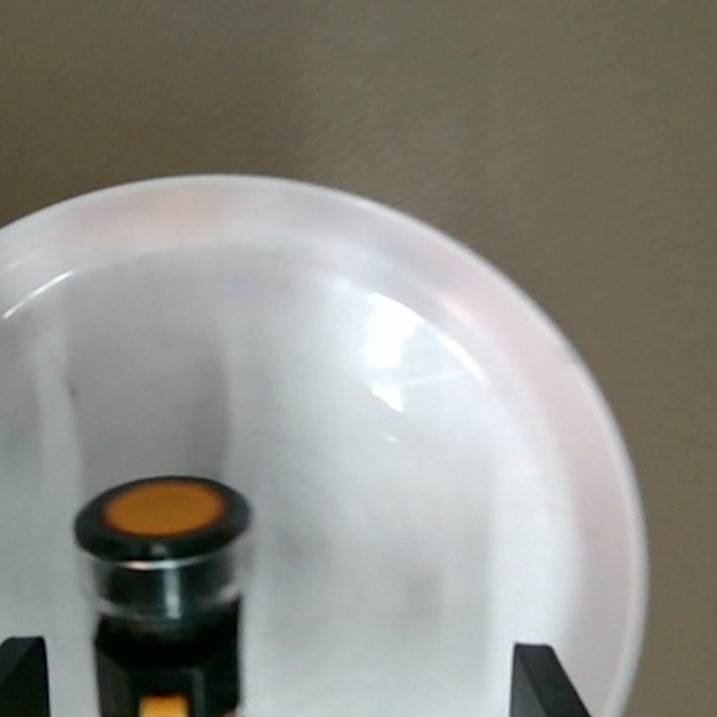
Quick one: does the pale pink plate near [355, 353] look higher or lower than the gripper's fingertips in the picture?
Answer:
higher
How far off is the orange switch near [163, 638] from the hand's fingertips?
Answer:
28 mm
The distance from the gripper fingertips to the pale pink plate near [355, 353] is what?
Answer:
67 mm
